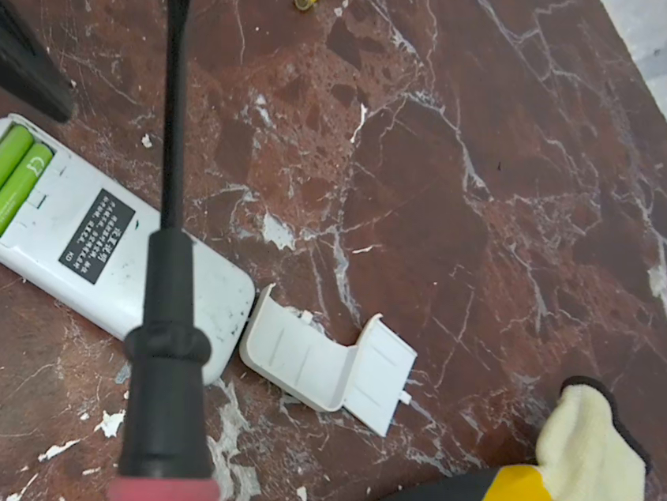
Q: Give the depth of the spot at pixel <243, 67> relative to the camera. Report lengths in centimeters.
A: Roughly 30.2 cm.
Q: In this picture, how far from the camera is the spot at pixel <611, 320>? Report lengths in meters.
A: Roughly 0.413 m.
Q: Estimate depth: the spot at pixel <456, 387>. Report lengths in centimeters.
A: Roughly 31.9 cm.
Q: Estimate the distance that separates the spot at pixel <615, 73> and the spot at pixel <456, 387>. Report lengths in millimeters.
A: Roughly 300 mm.
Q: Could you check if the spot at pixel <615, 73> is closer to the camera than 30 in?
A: Yes.
